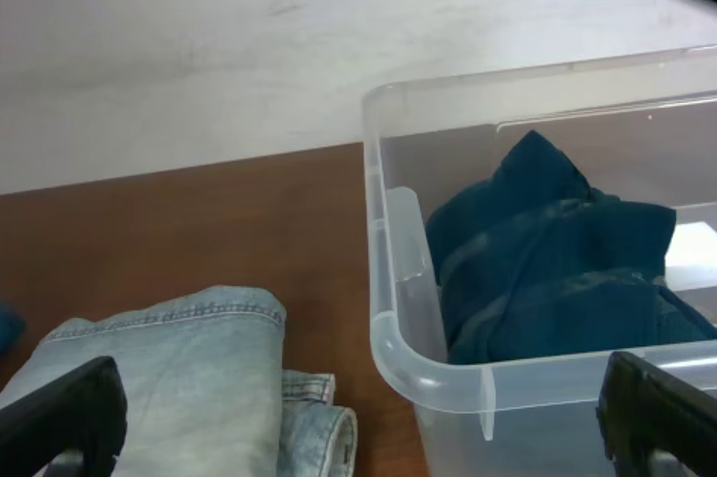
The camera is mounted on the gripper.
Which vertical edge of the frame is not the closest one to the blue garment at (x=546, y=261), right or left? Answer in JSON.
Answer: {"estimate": "left"}
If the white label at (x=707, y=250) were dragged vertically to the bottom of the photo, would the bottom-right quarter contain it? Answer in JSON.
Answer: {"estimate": "yes"}
